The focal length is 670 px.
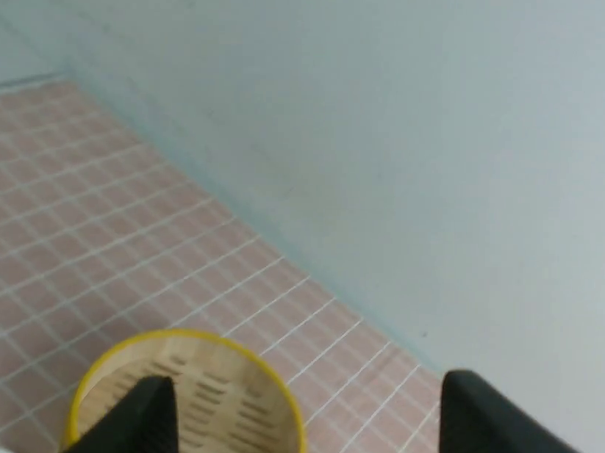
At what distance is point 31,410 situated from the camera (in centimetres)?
63.8

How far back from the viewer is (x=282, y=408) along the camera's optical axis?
26.87 inches

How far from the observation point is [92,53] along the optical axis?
108.9cm

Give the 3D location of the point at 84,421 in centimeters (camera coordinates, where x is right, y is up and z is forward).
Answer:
(-20.4, -18.3, 61.5)

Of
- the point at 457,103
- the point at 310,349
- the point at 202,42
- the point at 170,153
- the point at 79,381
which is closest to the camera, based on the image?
the point at 79,381

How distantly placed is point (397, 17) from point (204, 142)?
14.40 inches

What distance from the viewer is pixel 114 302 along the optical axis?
2.586ft

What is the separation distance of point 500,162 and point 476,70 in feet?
0.331

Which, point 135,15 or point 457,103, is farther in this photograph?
point 135,15

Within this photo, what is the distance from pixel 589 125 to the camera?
0.659m

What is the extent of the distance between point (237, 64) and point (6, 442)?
0.546 m

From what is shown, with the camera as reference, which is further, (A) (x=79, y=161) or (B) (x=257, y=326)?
(A) (x=79, y=161)

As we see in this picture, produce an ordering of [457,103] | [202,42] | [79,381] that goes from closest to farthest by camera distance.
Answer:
1. [79,381]
2. [457,103]
3. [202,42]

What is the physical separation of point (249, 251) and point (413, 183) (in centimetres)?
27.6

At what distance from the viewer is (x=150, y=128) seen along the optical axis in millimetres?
1058

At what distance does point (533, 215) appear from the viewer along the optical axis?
72.2 centimetres

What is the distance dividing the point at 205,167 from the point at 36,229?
26.9 centimetres

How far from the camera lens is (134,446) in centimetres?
8.9

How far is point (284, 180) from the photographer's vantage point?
917 mm

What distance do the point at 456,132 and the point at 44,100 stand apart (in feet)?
2.300

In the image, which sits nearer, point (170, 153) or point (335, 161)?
point (335, 161)

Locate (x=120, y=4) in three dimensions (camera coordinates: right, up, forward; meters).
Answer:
(-0.274, 0.334, 1.011)

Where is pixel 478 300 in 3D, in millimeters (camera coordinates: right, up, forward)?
(208, -89, 798)
